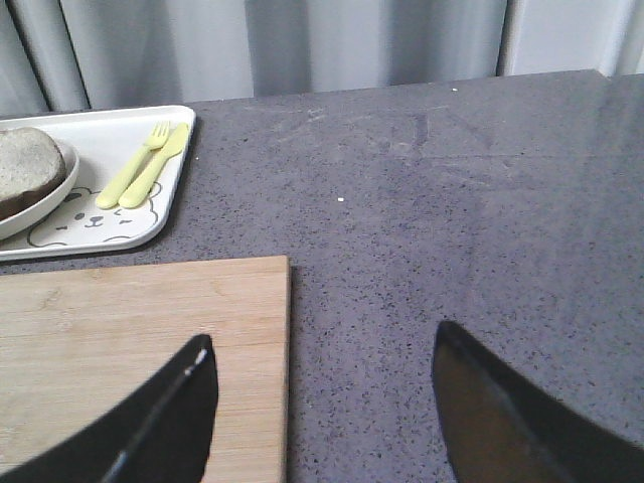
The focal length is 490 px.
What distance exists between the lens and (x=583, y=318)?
34.1 cm

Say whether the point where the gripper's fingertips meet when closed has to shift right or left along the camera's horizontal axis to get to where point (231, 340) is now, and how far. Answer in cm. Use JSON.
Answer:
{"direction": "left", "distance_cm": 6.0}

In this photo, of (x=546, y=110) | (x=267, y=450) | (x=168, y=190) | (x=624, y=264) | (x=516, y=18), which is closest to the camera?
(x=267, y=450)

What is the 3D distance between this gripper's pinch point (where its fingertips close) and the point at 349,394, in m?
0.203

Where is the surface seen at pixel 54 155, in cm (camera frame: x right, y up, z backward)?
(-24.6, 7.0, -46.7)

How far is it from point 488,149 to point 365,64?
0.755 feet

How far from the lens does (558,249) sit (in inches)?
15.59

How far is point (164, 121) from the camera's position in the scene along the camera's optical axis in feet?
2.001

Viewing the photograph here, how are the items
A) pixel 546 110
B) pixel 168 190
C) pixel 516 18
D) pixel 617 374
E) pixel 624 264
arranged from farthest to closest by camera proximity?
pixel 516 18
pixel 546 110
pixel 168 190
pixel 624 264
pixel 617 374

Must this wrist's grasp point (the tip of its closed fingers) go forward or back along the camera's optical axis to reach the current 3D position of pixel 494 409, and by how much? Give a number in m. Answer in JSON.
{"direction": "back", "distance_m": 0.038}

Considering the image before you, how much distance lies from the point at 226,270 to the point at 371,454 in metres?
0.170

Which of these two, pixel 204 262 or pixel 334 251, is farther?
pixel 334 251

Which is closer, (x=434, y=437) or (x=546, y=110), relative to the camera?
(x=434, y=437)

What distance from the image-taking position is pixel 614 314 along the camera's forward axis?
342mm

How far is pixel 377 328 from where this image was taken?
1.134 feet

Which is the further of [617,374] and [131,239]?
[131,239]

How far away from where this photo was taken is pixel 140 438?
73 millimetres

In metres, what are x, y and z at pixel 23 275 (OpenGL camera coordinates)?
(-0.230, -0.035, -0.390)

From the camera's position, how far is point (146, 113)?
62.2 cm

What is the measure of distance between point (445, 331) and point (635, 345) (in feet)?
0.922

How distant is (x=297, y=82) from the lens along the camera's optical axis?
0.681m

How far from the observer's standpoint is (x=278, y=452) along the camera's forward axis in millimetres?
265

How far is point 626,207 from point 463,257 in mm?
159

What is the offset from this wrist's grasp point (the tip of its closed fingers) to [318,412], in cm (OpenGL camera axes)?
(-0.3, -7.7, -18.3)

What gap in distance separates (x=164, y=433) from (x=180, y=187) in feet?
1.468

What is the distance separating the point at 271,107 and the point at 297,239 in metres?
0.274

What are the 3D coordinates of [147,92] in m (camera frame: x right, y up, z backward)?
(-0.241, 0.194, -0.702)
